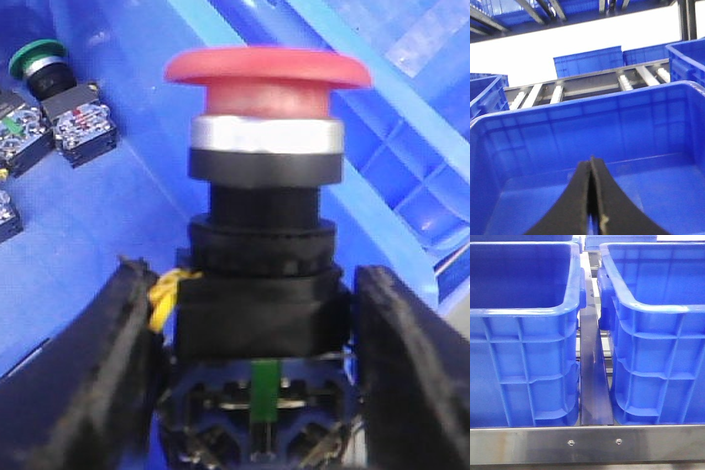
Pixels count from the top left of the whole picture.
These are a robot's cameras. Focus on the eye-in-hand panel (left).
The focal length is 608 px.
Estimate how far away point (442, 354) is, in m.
0.08
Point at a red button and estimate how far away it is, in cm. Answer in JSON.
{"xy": [266, 72], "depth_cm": 10.2}
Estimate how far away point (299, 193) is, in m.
0.11
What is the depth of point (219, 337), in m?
0.10
